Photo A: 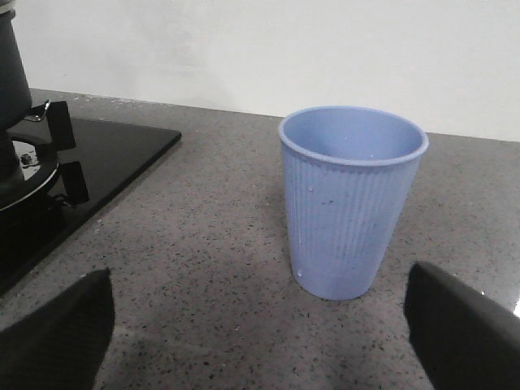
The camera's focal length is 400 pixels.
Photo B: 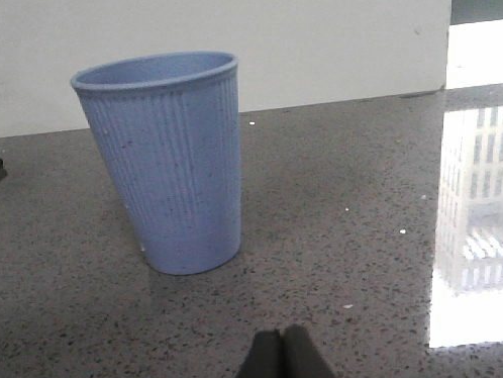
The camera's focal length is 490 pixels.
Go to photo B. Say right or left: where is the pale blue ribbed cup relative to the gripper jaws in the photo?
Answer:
left
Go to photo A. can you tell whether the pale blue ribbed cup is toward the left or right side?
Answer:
right
